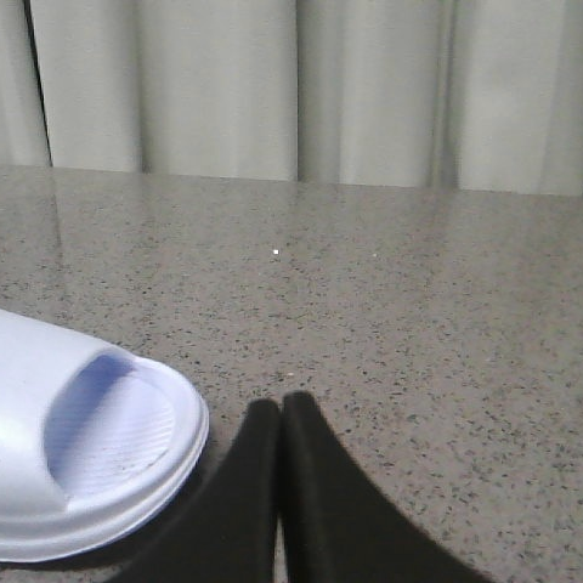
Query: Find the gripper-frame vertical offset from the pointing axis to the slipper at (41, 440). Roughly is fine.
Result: 0.04 m down
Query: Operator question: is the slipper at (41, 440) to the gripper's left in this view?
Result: yep
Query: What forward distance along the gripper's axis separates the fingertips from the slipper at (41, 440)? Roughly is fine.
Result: 0.06 m
